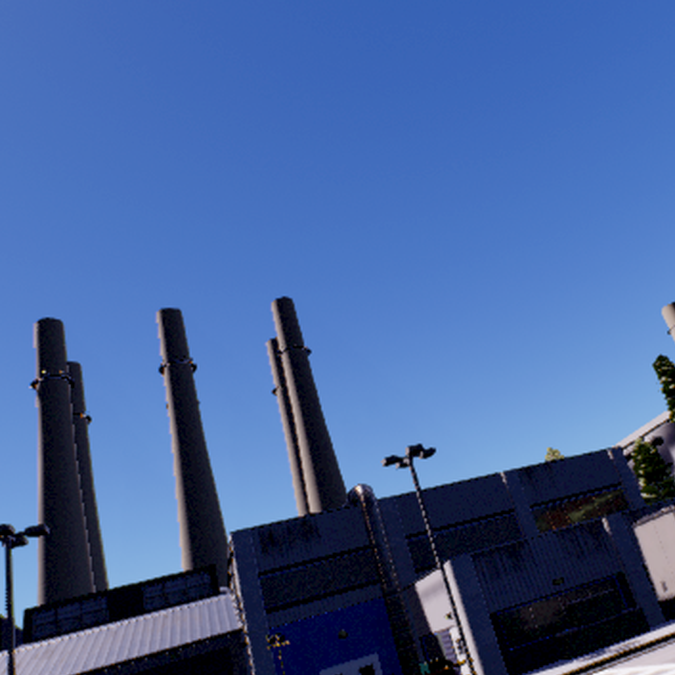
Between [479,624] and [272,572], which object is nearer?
[479,624]

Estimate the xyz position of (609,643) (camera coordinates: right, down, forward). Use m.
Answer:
(11.03, 12.57, 22.63)

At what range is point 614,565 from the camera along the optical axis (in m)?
25.6

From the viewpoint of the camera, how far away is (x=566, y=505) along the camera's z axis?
3540 centimetres

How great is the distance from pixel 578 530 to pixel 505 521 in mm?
8495

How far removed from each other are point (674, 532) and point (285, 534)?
1962cm

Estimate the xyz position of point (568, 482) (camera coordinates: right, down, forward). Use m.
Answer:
(14.59, 9.37, 36.09)

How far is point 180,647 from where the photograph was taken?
29.9m

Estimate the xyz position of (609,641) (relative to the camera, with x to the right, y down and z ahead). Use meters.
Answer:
(11.04, 12.51, 22.66)

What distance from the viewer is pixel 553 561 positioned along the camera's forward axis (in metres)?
25.3

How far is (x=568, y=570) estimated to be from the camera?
25151 mm

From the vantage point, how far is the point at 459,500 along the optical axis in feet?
113

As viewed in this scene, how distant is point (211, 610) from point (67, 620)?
9799mm

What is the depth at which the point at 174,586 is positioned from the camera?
3986 centimetres

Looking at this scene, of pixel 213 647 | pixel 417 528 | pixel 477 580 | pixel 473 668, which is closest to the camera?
pixel 473 668

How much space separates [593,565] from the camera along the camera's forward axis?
25434 millimetres

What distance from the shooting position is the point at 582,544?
1019 inches

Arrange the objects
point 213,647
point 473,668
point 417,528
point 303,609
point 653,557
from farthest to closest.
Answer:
point 213,647
point 417,528
point 303,609
point 473,668
point 653,557

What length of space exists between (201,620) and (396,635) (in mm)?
10923

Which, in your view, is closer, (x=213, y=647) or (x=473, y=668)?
(x=473, y=668)

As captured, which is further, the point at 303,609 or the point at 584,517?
the point at 584,517

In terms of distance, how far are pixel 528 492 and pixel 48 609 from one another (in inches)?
1169

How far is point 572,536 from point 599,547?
1.37 m
